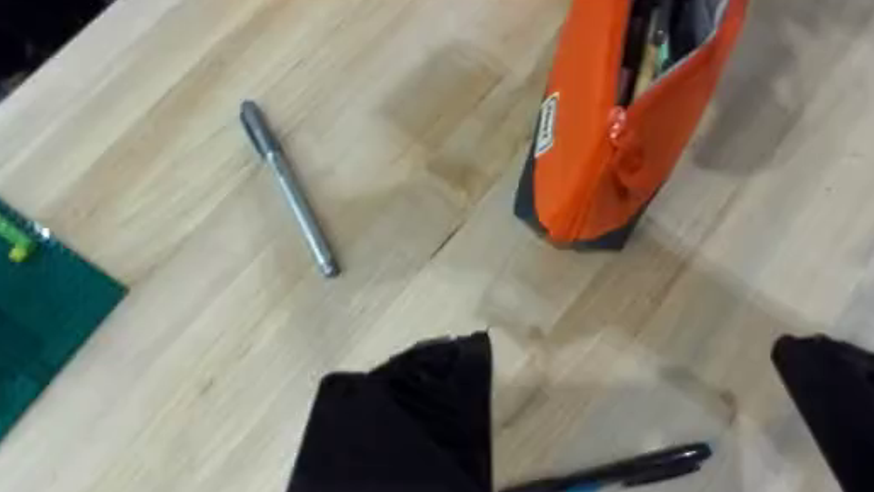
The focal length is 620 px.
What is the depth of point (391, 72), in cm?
44.4
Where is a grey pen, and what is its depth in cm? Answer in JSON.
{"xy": [266, 143], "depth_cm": 41.9}
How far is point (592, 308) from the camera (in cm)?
39.7
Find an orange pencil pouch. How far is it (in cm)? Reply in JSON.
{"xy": [643, 34], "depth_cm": 40.2}
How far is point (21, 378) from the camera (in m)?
0.384
